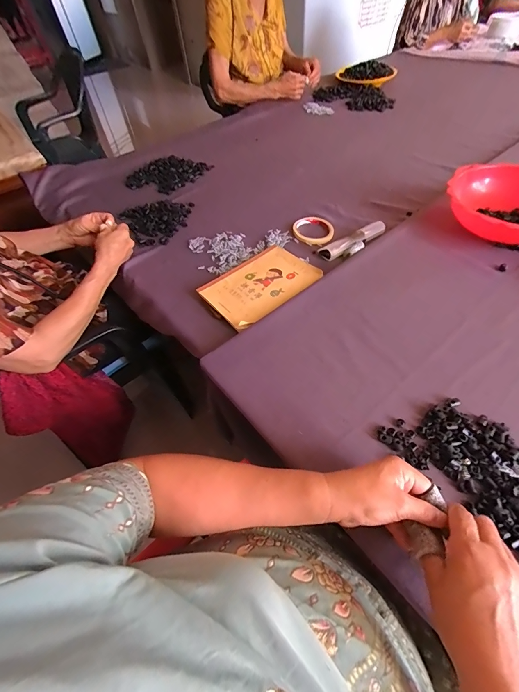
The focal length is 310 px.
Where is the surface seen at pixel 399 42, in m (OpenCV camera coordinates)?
(0.823, -1.781, 1.839)

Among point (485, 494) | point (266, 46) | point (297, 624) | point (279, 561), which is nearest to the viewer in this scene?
point (297, 624)

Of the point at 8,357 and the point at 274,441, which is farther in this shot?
the point at 8,357

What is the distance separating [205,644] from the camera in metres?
0.186

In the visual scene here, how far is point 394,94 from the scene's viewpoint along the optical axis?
1277mm

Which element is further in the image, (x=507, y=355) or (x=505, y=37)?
(x=505, y=37)

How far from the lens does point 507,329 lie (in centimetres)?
50.8

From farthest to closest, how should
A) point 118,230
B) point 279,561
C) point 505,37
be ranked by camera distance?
point 505,37
point 118,230
point 279,561

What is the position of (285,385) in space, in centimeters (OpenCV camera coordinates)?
(3.9, 5.9, 46.5)

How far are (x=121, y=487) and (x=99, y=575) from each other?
0.103 metres

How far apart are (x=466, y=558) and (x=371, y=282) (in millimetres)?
433

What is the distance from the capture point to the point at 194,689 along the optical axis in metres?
0.167

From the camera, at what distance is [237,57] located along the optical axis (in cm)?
125.3

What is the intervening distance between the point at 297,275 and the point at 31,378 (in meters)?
0.523

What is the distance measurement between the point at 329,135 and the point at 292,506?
1.251 m

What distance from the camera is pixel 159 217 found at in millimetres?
801

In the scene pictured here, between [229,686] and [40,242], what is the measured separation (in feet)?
2.731

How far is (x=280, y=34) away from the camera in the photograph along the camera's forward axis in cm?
134.8

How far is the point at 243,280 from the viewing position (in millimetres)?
629

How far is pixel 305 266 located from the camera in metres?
0.650

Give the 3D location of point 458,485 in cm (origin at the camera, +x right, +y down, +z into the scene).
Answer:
(23.4, 16.4, 37.0)

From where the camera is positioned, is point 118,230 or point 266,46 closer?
point 118,230

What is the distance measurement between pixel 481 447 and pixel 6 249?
88.8cm
